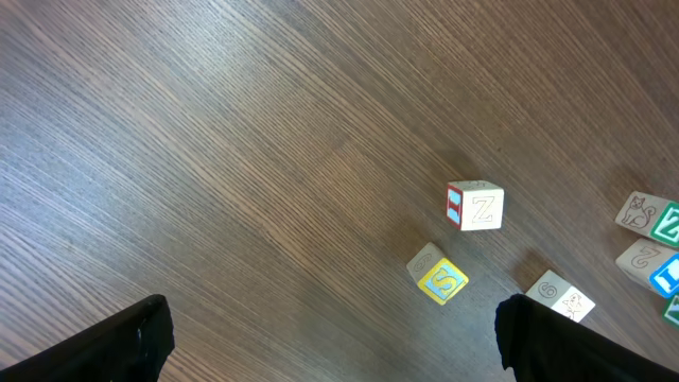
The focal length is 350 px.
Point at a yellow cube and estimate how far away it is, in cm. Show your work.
Location: (439, 277)
Edge pixels: (417, 255), (454, 293)
Size in the image = √((454 − 417)² + (293 − 255)²) = 53 px
Physical size ≈ 3.9 cm
Depth = focal length × physical size / size in the image = 350 × 3.9 / 53 = 25.8 cm
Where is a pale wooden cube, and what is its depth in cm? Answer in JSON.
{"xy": [553, 291], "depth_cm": 27.6}
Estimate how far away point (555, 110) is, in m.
0.262
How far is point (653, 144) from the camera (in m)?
0.275
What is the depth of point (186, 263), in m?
0.268
